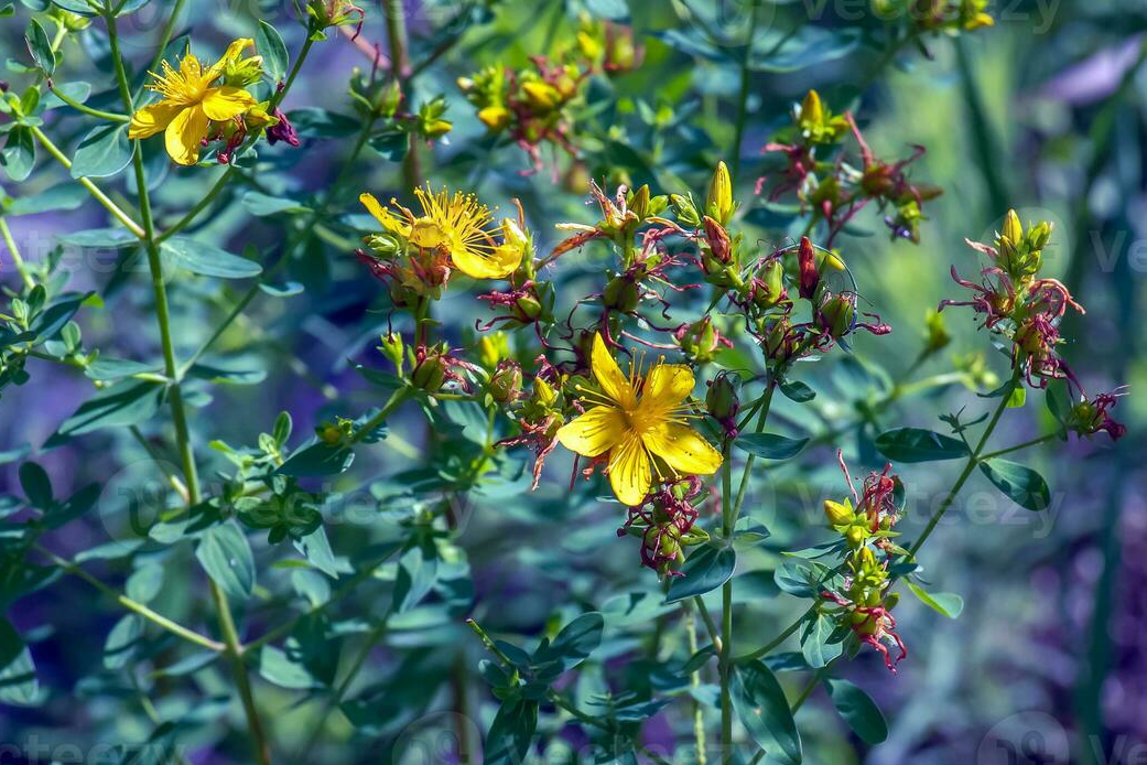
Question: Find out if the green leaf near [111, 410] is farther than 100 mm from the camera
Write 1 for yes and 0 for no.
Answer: 1

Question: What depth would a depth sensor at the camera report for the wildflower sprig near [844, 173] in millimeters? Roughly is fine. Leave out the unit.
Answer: 331

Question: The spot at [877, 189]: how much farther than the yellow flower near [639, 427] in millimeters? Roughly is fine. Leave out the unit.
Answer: 44

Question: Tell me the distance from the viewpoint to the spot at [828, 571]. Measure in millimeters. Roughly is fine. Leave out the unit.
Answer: 284

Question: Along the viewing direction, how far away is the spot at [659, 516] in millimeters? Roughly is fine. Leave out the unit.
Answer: 278

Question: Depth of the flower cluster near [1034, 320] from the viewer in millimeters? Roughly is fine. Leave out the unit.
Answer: 281

